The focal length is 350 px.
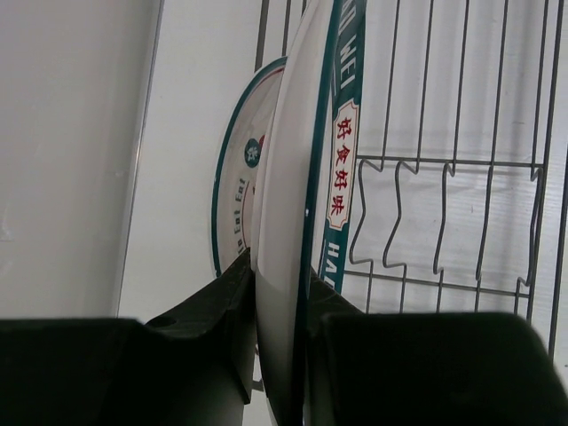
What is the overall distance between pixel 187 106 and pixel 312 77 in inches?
14.03

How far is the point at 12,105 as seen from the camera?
31.7cm

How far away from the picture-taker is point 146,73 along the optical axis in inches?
16.92

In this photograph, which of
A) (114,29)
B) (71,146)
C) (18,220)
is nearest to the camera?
(18,220)

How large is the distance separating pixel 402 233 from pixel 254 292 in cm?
25.3

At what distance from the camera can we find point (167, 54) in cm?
41.3

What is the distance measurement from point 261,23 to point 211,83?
0.281 feet

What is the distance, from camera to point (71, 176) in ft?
1.253

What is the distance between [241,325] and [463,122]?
0.314 meters

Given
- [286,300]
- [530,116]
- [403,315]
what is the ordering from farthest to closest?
1. [530,116]
2. [286,300]
3. [403,315]

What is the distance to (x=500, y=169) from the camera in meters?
0.313

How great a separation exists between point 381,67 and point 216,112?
0.597 ft

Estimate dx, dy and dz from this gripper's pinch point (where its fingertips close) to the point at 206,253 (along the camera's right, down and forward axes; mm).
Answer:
(-84, 23, 239)

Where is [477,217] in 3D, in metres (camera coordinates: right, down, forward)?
(0.175, 0.000, 0.317)

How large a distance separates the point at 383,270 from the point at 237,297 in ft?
0.882

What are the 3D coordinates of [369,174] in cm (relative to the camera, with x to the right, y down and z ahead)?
(8.2, -4.3, 34.3)

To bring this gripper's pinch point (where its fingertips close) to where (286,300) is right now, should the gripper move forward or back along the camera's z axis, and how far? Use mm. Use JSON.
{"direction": "back", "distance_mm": 65}

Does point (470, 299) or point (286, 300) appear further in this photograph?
point (470, 299)

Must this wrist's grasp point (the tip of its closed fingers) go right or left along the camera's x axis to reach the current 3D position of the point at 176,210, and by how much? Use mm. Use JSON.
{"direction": "left", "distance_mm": 122}

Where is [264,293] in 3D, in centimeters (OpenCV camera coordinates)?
(-0.6, 1.9, 8.8)

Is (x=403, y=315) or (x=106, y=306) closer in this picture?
(x=403, y=315)

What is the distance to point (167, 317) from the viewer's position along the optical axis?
7.7 centimetres

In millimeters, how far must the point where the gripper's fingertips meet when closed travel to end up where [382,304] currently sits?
220

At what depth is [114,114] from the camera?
428 millimetres

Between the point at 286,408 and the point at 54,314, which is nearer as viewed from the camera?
the point at 286,408

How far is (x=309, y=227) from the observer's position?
0.271 feet

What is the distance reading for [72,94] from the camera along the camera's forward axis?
370 mm
